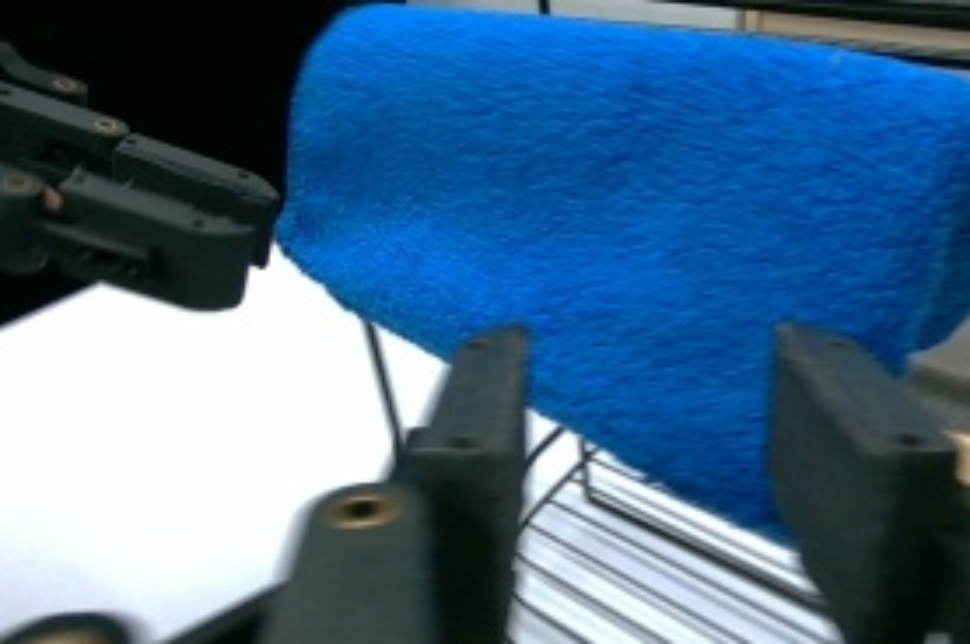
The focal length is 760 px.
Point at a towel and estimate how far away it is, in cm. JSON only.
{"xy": [642, 190], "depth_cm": 14.3}
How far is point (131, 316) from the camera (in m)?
0.597
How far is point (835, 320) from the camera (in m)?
0.119
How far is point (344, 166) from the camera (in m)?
0.181
